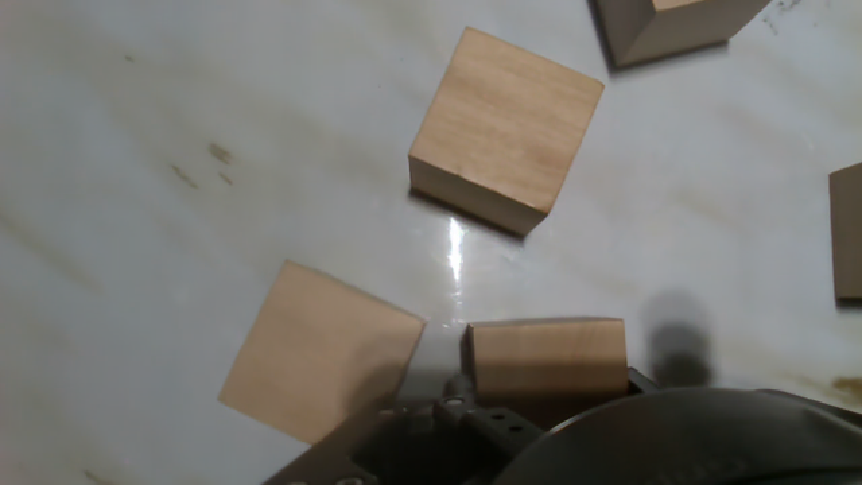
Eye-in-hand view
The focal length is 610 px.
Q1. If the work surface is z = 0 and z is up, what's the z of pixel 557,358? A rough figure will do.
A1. 6 cm

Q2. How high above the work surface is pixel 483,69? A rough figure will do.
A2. 5 cm

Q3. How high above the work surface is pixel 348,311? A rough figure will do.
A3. 5 cm

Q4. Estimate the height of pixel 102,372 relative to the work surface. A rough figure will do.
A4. 0 cm

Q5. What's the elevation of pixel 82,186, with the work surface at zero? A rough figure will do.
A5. 0 cm

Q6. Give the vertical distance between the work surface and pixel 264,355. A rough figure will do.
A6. 5 cm

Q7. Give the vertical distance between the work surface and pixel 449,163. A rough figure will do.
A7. 5 cm

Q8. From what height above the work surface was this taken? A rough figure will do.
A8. 24 cm

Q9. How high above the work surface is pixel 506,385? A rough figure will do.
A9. 6 cm

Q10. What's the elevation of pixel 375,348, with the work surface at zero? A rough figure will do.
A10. 5 cm

